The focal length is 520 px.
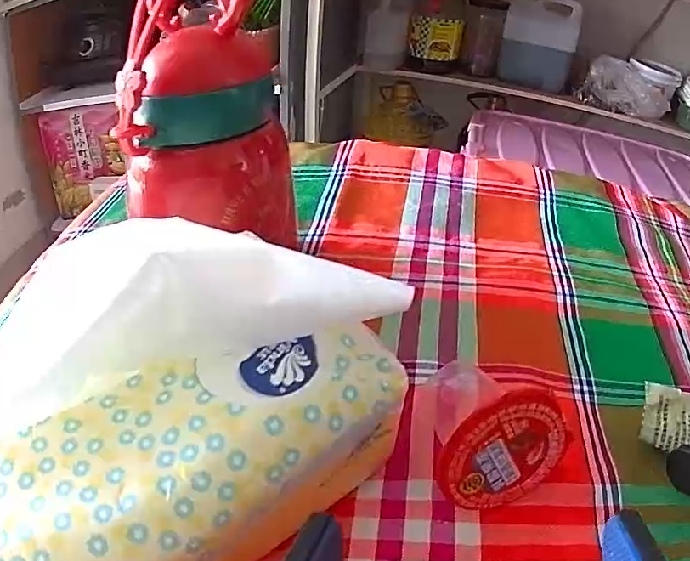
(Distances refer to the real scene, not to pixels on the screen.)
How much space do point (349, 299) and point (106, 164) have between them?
1.17m

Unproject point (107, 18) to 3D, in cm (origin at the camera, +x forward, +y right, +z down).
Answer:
(96.7, -54.9, -59.0)

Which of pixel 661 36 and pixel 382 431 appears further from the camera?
pixel 661 36

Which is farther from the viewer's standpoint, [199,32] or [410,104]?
[410,104]

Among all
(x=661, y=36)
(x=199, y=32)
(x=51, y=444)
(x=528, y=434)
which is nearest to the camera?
(x=51, y=444)

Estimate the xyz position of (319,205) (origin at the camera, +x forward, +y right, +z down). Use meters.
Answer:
(0.316, -0.016, -0.046)

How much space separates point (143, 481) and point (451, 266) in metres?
0.20

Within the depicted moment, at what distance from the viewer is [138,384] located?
13.3 cm

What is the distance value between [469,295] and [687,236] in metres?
0.19

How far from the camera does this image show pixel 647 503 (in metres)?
0.15

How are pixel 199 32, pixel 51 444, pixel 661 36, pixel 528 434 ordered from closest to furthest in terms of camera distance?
1. pixel 51 444
2. pixel 528 434
3. pixel 199 32
4. pixel 661 36

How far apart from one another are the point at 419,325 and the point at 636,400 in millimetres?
102

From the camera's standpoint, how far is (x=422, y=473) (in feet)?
0.56

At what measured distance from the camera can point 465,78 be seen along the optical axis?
42.04 inches

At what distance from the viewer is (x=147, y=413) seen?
0.13 metres

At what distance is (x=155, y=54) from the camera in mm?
186

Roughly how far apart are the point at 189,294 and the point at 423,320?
127 mm

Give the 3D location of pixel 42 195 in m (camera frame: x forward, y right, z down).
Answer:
(1.176, -0.785, -0.252)

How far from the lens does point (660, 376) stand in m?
0.20

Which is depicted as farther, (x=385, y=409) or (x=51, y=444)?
(x=385, y=409)

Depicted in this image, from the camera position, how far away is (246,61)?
201 mm

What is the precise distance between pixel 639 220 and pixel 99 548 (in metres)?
0.35

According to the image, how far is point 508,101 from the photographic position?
1.10 m
